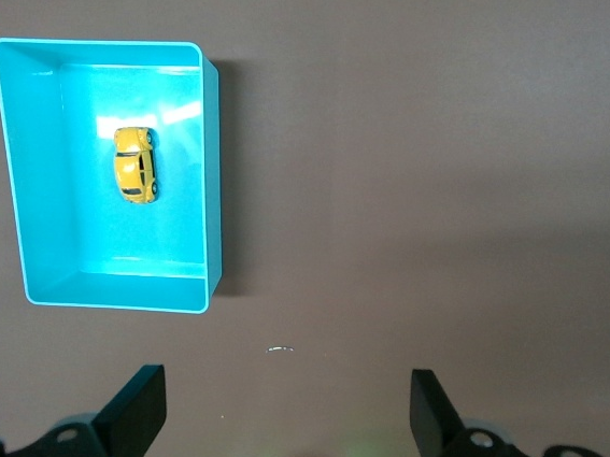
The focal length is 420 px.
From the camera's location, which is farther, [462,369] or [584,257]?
[462,369]

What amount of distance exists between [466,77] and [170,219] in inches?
17.90

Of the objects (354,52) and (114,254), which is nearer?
(354,52)

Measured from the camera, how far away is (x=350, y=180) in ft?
1.911

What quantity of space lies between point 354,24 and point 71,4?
374 millimetres

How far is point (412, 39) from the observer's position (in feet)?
1.760

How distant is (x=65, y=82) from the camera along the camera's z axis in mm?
572

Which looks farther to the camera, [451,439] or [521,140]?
[521,140]

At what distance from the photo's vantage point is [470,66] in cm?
53.9

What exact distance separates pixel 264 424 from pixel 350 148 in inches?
18.23

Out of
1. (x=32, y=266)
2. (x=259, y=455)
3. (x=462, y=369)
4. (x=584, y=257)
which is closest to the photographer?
(x=32, y=266)

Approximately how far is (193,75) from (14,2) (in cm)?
25.2

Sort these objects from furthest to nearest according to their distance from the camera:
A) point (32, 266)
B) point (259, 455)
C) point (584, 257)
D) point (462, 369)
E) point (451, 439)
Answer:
point (259, 455) → point (462, 369) → point (584, 257) → point (32, 266) → point (451, 439)

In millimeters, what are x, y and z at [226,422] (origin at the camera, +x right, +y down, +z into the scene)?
(-130, 320, 684)

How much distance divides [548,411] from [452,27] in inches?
23.27

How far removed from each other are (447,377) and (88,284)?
0.553m

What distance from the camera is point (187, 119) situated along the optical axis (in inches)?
22.88

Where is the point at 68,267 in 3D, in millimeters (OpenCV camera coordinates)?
(-336, 55, 597)

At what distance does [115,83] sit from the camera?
22.71 inches

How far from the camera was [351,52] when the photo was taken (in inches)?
21.48

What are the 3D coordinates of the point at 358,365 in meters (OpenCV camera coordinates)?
(0.084, 0.213, 0.645)

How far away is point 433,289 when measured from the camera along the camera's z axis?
60.9 cm

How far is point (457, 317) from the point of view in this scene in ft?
2.020
